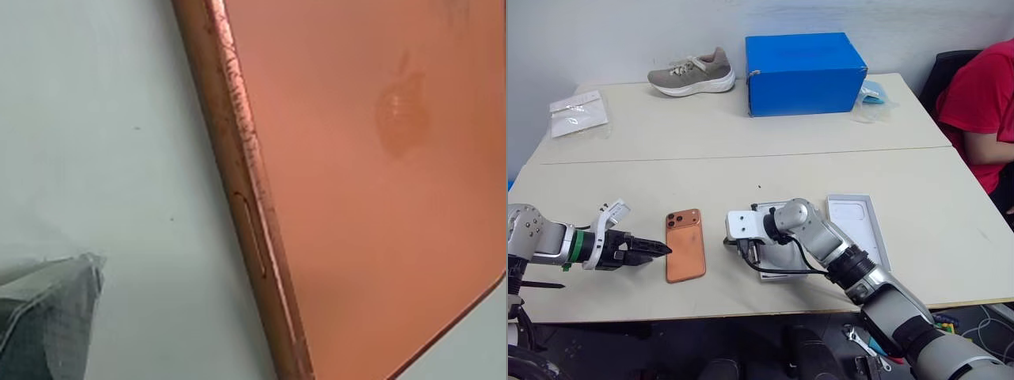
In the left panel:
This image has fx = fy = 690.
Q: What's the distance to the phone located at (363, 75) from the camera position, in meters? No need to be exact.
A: ~0.12 m
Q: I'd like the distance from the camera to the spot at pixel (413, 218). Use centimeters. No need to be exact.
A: ~14 cm
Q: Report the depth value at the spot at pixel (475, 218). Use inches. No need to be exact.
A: ~6 in
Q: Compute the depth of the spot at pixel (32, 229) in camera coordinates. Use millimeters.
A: ~100 mm
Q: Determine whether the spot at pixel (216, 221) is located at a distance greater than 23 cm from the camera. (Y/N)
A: N
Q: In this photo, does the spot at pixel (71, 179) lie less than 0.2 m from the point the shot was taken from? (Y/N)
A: Y
